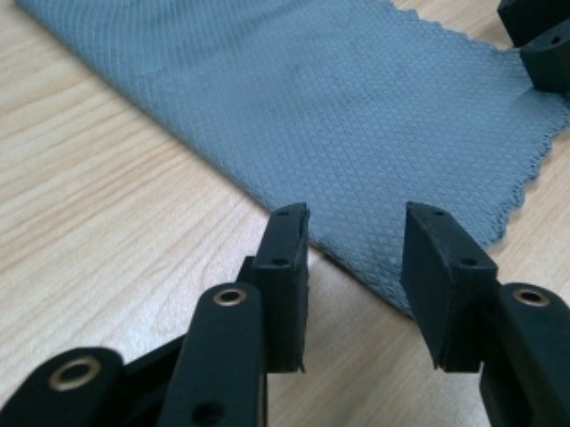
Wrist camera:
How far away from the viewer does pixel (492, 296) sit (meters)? Roughly 0.063m from the viewpoint.
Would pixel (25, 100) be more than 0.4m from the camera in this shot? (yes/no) no
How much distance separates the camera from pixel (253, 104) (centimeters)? Approximately 15.1cm.
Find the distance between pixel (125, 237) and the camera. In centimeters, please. It's about 12.4cm away.
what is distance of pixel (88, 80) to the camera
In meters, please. The depth is 0.167m.
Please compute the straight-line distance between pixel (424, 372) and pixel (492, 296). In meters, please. ~0.041m
